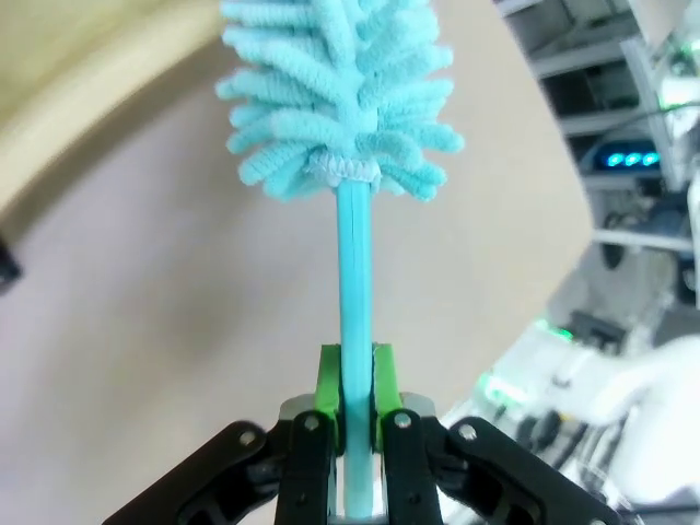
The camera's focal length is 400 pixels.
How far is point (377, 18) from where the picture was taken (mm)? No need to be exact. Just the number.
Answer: 106
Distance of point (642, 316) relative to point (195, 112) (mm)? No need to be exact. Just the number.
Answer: 3383
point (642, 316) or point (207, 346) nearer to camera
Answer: point (207, 346)
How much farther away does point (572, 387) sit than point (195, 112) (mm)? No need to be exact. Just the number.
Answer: 226
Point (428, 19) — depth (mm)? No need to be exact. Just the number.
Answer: 113
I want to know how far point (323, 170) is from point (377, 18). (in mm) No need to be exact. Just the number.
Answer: 52
